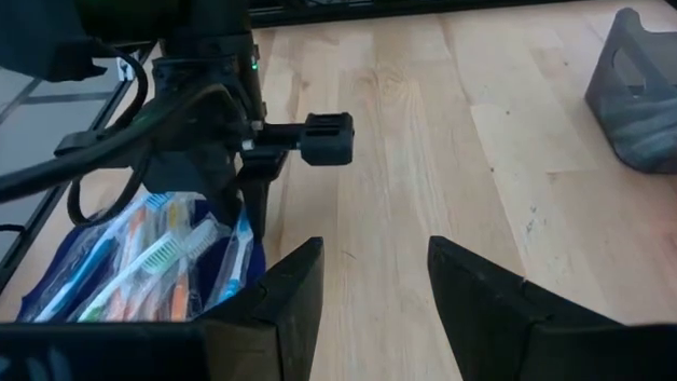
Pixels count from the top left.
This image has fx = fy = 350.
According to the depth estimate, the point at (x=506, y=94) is 37.8 centimeters from the camera.
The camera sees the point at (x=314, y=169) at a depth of 33.7 centimeters.
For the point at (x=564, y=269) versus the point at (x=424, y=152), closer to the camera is the point at (x=564, y=269).
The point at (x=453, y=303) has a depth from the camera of 8.7 centimeters.
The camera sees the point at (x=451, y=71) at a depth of 41.2 centimeters.
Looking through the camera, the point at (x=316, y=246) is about 9.6 centimeters away.
